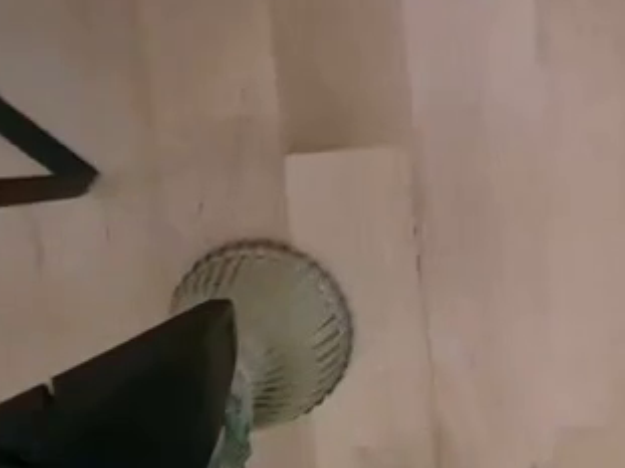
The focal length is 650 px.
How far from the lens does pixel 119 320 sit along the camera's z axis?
0.850ft

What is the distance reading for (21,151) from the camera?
0.840ft

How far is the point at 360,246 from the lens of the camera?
24.0 centimetres

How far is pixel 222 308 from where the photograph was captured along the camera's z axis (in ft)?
0.34

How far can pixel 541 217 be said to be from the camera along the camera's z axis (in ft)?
0.75

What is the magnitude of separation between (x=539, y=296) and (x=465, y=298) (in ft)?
0.09

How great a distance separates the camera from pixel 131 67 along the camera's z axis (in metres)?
0.24

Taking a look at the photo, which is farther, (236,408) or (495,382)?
(495,382)

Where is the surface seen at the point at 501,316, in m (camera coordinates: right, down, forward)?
(0.070, 0.031, 0.235)

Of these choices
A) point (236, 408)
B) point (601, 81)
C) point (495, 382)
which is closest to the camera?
point (236, 408)

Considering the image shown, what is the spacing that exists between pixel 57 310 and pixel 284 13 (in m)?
0.14

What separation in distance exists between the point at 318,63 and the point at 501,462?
0.16 meters

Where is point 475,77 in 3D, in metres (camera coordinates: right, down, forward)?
(0.058, -0.056, 0.225)

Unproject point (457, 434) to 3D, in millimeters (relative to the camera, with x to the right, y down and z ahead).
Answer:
(56, 77, 244)

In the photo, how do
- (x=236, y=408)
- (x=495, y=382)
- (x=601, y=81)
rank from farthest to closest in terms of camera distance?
1. (x=495, y=382)
2. (x=601, y=81)
3. (x=236, y=408)

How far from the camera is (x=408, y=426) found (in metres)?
0.25

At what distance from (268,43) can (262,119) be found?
0.03 meters

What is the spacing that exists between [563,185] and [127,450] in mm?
189

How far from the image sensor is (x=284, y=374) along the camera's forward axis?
242 mm

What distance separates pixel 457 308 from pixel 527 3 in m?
0.11

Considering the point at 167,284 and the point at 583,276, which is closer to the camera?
the point at 583,276

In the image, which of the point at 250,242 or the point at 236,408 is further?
the point at 250,242

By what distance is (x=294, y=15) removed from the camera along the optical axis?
0.23m
